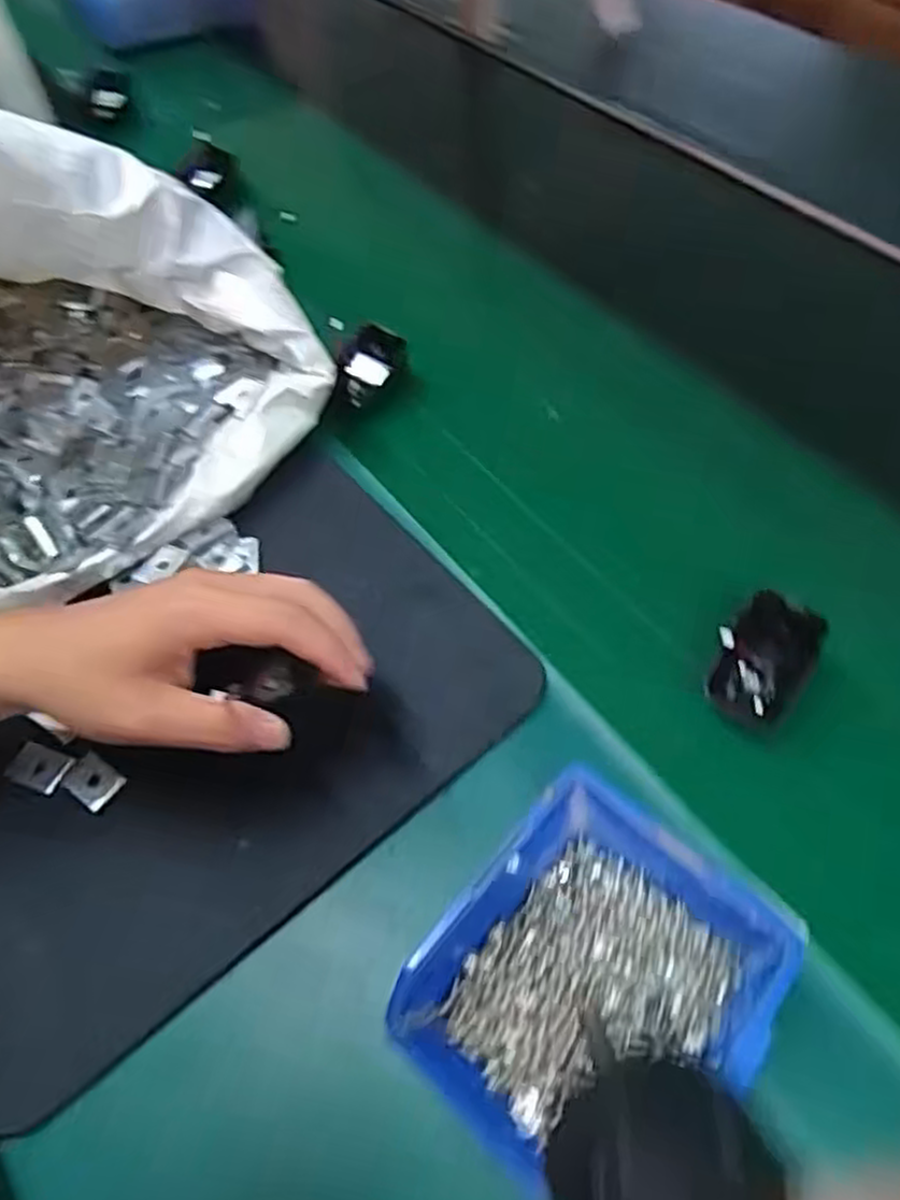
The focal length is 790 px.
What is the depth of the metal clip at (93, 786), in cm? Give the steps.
Endpoints: (71, 764), (112, 800)
Physical size ≈ 2.6 cm
Apparent size = √((112 − 71)² + (800 − 764)²) = 55 px
Distance = focal length × physical size / apparent size = 790 × 2.6 / 55 = 37.3 cm
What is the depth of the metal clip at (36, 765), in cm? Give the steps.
Endpoints: (12, 758), (62, 781)
Physical size ≈ 2.7 cm
Apparent size = √((62 − 12)² + (781 − 758)²) = 55 px
Distance = focal length × physical size / apparent size = 790 × 2.7 / 55 = 38.8 cm
